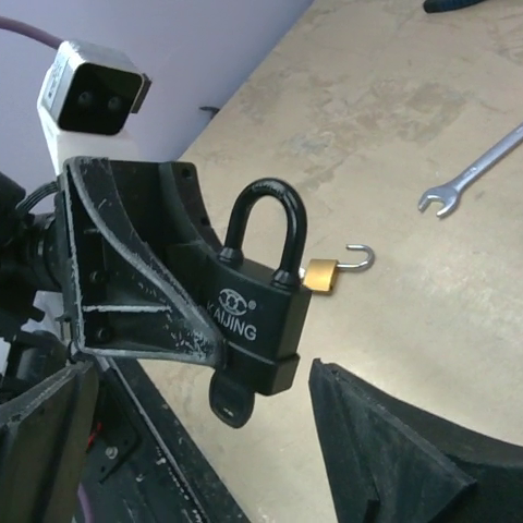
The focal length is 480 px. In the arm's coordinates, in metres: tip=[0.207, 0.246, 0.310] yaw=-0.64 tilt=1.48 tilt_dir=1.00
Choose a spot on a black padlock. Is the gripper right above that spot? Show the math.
Black padlock: pixel (257, 299)
Going straight down, the gripper lands at: (444, 504)
Offset right in the picture ~ 0.000 m
Offset up in the picture ~ 0.040 m
Picture right, in the arm's axes = (cos(yaw), sin(yaw)) = (cos(-0.64), sin(-0.64)) = (0.802, -0.597)
Picture up, in the arm's axes = (-sin(yaw), cos(yaw)) = (0.597, 0.802)
Move = offset right * picture right + offset up * picture up = 0.000 * (0.802, -0.597) + 0.040 * (0.597, 0.802) = (0.024, 0.032) m
Target = tip + move = (0.207, 0.246) + (0.024, 0.032) = (0.231, 0.278) m
Distance to move = sqrt(0.024**2 + 0.032**2) = 0.040 m
Lined up (within 0.02 m)? 0.040 >= 0.02, so no
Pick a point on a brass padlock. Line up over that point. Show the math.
Brass padlock: pixel (321, 269)
Going straight down, the gripper lands at: (444, 504)
Offset right in the picture ~ -0.056 m
Offset up in the picture ~ 0.230 m
Picture right, in the arm's axes = (cos(yaw), sin(yaw)) = (cos(-0.64), sin(-0.64)) = (0.802, -0.597)
Picture up, in the arm's axes = (-sin(yaw), cos(yaw)) = (0.597, 0.802)
Move = offset right * picture right + offset up * picture up = -0.056 * (0.802, -0.597) + 0.230 * (0.597, 0.802) = (0.092, 0.218) m
Target = tip + move = (0.207, 0.246) + (0.092, 0.218) = (0.299, 0.464) m
Distance to move = sqrt(0.092**2 + 0.218**2) = 0.237 m
Lined up before moving (within 0.02 m)? 0.237 >= 0.02, so no
